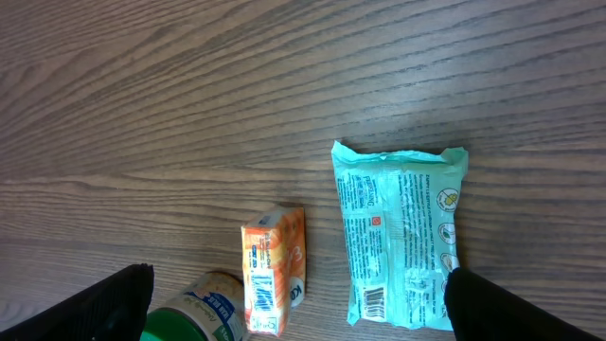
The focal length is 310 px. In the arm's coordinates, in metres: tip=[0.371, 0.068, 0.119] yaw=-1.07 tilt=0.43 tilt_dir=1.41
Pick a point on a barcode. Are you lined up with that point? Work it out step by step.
Barcode: at (373, 295)
Spot straight below the gripper: (356, 200)
Error right in the image: about 0.012 m
Error up in the image: about -0.063 m
Image right, in the arm's axes = (cos(yaw), sin(yaw)) = (cos(-1.07), sin(-1.07)) = (0.480, -0.877)
Image up, in the arm's axes = (-sin(yaw), cos(yaw)) = (0.877, 0.480)
Move = error right * image right + error up * image up = 0.012 * (0.480, -0.877) + (-0.063) * (0.877, 0.480) = (-0.049, -0.041) m
New position = tip + move = (0.371, 0.068) + (-0.049, -0.041) = (0.322, 0.027) m
Distance to move = sqrt((-0.049)^2 + (-0.041)^2) = 0.064 m
Lined up (within 0.02 m)? 0.064 >= 0.02, so no
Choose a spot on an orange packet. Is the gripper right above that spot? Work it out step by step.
Orange packet: at (275, 250)
Spot straight below the gripper: (356, 200)
Error right in the image: about -0.045 m
Error up in the image: about -0.030 m
Image right, in the arm's axes = (cos(yaw), sin(yaw)) = (cos(-1.07), sin(-1.07)) = (0.480, -0.877)
Image up, in the arm's axes = (-sin(yaw), cos(yaw)) = (0.877, 0.480)
Move = error right * image right + error up * image up = -0.045 * (0.480, -0.877) + (-0.030) * (0.877, 0.480) = (-0.048, 0.025) m
New position = tip + move = (0.371, 0.068) + (-0.048, 0.025) = (0.323, 0.093) m
Distance to move = sqrt((-0.048)^2 + 0.025^2) = 0.054 m
Lined up (within 0.02 m)? 0.054 >= 0.02, so no
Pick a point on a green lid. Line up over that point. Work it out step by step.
Green lid: at (163, 322)
Spot straight below the gripper: (356, 200)
Error right in the image: about -0.116 m
Error up in the image: about -0.083 m
Image right, in the arm's axes = (cos(yaw), sin(yaw)) = (cos(-1.07), sin(-1.07)) = (0.480, -0.877)
Image up, in the arm's axes = (-sin(yaw), cos(yaw)) = (0.877, 0.480)
Move = error right * image right + error up * image up = -0.116 * (0.480, -0.877) + (-0.083) * (0.877, 0.480) = (-0.128, 0.062) m
New position = tip + move = (0.371, 0.068) + (-0.128, 0.062) = (0.243, 0.130) m
Distance to move = sqrt((-0.128)^2 + 0.062^2) = 0.142 m
Lined up to begin with (within 0.02 m)? 0.142 >= 0.02, so no
